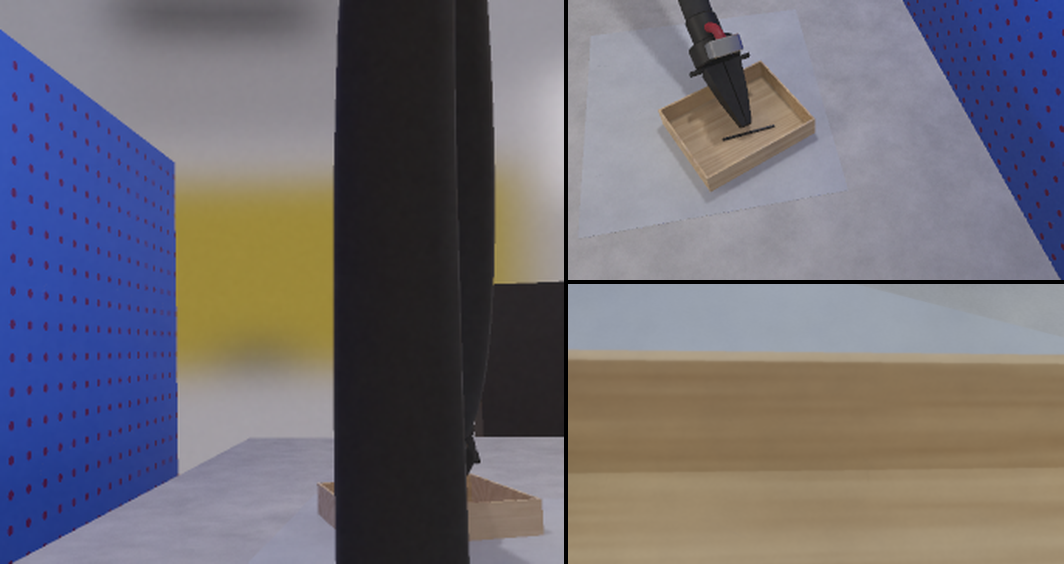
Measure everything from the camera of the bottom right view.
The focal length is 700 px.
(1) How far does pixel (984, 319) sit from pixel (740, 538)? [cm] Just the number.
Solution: 10.4
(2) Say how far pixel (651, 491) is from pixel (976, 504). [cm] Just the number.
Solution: 6.8
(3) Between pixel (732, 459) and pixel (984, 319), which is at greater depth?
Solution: pixel (984, 319)
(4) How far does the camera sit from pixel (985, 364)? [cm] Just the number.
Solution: 13.3
